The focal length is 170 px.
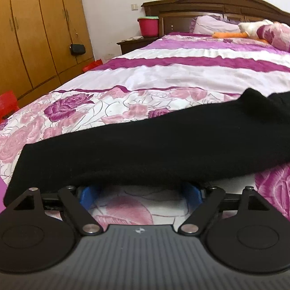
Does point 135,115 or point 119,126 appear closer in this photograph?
point 119,126

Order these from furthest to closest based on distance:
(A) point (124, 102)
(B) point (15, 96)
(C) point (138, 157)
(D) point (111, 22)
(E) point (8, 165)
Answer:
(D) point (111, 22)
(B) point (15, 96)
(A) point (124, 102)
(E) point (8, 165)
(C) point (138, 157)

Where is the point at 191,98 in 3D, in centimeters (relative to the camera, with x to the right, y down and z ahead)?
(7.7, -7.6, 25.9)

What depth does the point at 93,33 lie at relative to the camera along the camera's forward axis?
6.530 feet

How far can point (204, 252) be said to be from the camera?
4.7cm

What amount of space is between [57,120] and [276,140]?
0.328m

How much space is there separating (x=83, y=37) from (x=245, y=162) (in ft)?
8.312

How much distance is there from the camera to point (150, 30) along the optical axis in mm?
1600

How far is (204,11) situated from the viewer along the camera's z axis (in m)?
1.368

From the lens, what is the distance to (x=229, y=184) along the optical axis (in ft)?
0.402

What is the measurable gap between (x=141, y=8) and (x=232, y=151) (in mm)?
2274

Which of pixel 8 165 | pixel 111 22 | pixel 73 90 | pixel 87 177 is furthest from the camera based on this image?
pixel 111 22

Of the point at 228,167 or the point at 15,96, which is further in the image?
the point at 15,96

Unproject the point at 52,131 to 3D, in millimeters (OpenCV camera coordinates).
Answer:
(-152, -22, 246)

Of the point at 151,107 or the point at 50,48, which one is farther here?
the point at 50,48

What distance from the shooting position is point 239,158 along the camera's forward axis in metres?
0.126

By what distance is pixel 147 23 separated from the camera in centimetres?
154.4

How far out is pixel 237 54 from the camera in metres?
0.539

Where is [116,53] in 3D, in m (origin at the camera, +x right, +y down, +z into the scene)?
(-0.401, -1.311, 2.128)

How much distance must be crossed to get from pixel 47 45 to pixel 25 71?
43.1cm

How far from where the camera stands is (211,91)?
10.78 inches

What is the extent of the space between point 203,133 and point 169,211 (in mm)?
87

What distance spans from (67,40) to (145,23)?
101.2 cm
